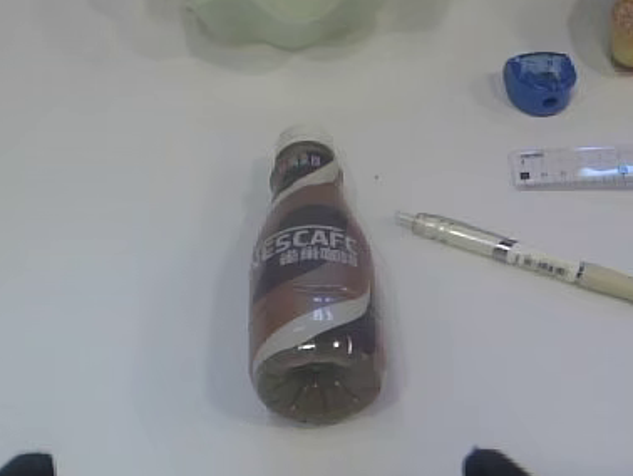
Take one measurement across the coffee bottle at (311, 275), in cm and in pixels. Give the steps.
Actual span ≈ 5.3 cm
Edges: (252, 275), (372, 275)
Span in the image = 372 - 252 = 120 px
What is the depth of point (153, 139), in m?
0.491
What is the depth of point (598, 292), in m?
0.406
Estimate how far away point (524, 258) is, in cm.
41.3
